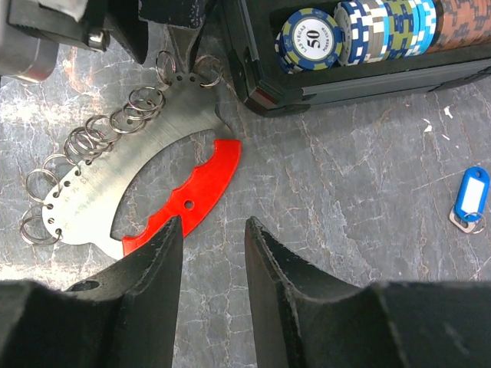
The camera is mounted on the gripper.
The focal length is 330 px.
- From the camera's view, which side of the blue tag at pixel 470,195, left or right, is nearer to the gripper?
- left
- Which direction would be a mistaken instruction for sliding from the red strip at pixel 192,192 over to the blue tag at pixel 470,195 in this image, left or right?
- left
